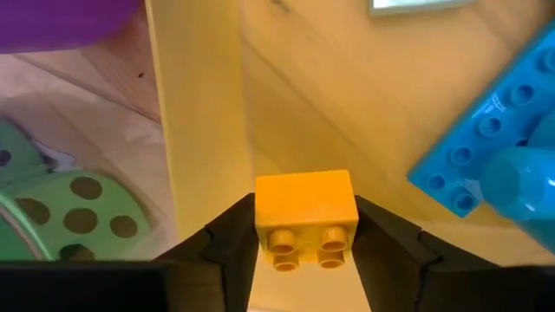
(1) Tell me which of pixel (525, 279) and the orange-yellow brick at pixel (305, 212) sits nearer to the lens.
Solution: Pixel (525, 279).
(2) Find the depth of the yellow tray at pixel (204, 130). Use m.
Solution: 0.119 meters.
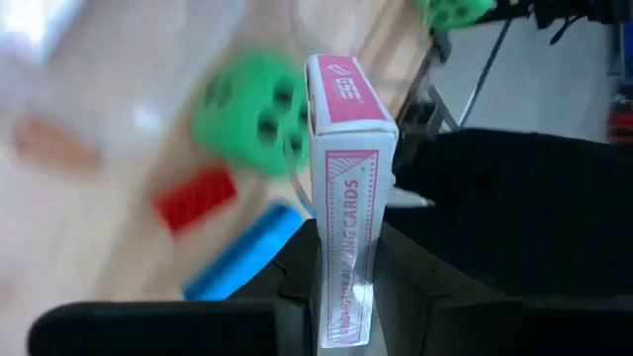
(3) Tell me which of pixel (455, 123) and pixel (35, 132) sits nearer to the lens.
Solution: Pixel (35, 132).
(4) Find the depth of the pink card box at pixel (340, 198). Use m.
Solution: 0.086 meters.
